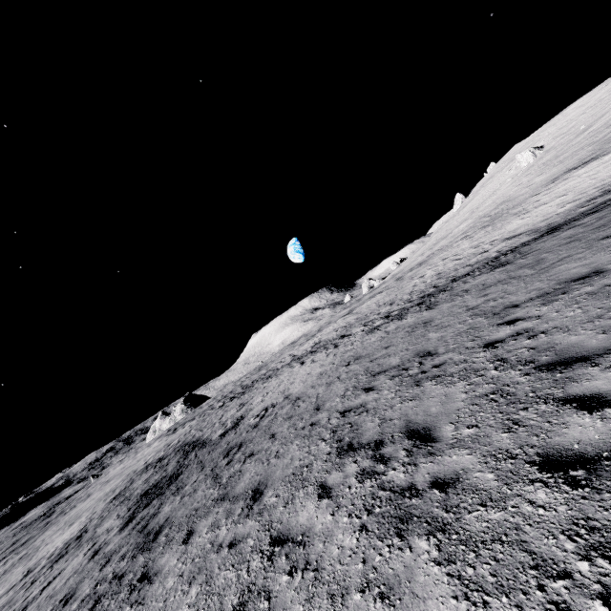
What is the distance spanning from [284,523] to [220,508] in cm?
324

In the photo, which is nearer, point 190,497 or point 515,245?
point 190,497

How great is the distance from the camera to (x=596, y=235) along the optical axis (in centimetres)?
975

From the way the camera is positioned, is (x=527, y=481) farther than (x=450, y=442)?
No

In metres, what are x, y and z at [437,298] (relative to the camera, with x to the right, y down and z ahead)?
(7.13, -0.39, 16.47)

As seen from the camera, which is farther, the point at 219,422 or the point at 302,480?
the point at 219,422

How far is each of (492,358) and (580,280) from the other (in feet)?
10.8

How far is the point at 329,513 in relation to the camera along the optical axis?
474 centimetres

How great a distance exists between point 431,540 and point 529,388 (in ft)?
9.11

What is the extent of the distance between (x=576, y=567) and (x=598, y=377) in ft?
8.67

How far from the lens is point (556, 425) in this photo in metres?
3.66

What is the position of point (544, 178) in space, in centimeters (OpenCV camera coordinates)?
(2556, -1362, 3266)

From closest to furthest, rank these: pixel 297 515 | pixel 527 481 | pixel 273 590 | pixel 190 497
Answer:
pixel 527 481
pixel 273 590
pixel 297 515
pixel 190 497

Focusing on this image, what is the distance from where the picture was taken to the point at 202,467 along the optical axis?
12938 millimetres

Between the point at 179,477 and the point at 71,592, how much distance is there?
5359 mm

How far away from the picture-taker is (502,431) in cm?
411

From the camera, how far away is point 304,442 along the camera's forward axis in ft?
27.3

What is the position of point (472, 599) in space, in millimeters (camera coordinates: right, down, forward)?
(1375, 2423, 2521)

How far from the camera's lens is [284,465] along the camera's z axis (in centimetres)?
768

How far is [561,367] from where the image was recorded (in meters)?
4.62

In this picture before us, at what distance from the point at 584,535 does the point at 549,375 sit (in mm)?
2704

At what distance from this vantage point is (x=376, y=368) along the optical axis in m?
10.7

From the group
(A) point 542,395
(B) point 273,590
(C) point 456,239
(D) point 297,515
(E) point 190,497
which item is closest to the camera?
(B) point 273,590
